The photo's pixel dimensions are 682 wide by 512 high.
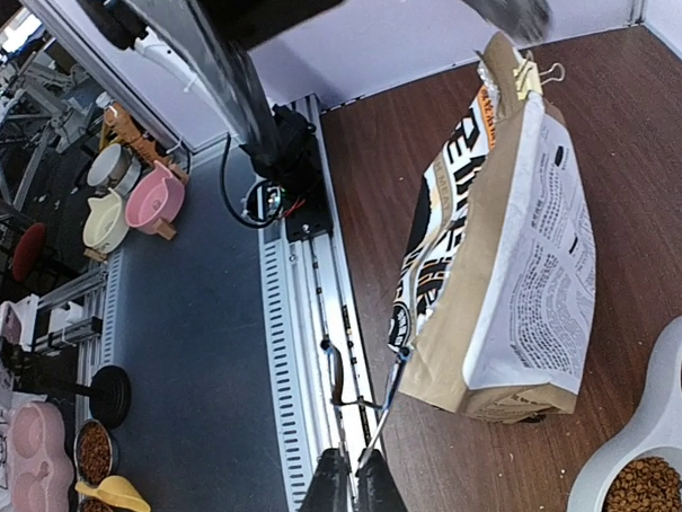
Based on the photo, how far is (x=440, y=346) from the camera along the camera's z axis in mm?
167

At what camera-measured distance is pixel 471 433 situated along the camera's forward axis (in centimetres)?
36.5

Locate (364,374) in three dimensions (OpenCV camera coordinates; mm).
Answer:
(28, 139, 435)

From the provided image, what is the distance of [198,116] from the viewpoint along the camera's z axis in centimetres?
67.9

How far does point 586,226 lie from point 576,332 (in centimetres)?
11.2

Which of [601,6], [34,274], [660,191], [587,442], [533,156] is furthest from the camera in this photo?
[34,274]

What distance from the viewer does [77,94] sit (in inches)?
37.93

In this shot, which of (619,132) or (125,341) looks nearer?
(619,132)

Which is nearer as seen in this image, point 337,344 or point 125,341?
point 337,344

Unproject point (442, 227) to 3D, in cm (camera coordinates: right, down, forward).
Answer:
(8.0, -2.3, 29.5)

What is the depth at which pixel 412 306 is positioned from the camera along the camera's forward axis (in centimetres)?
26.1

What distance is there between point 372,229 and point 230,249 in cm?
22.9

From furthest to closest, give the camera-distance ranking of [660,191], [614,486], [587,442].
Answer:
[660,191] > [587,442] > [614,486]

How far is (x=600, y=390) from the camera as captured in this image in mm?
331

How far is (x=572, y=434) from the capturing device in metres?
0.323

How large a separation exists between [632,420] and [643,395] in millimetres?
31

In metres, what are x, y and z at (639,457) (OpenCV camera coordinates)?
(0.306, 0.206, 0.270)

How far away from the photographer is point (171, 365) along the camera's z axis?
53.5 centimetres

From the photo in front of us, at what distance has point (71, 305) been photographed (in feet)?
2.206

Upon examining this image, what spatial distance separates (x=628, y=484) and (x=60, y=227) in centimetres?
332.3

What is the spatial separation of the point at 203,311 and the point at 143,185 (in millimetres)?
307

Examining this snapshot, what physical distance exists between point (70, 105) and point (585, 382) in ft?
4.880

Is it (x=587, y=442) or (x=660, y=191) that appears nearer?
(x=587, y=442)
